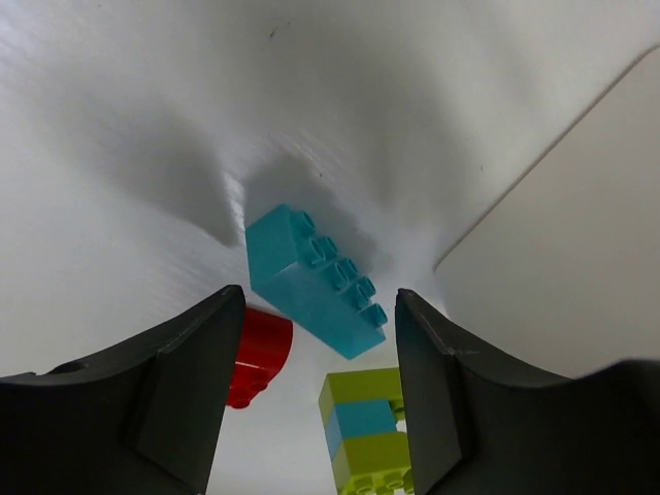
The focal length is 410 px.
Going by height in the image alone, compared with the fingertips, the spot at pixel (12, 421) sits lower.
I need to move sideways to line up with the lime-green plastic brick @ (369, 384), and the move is 2.9 centimeters right.
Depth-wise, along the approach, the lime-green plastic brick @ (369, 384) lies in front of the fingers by 0.7 centimeters.
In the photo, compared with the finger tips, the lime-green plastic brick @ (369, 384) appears lower.
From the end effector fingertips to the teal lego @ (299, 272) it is 2.0 centimeters.
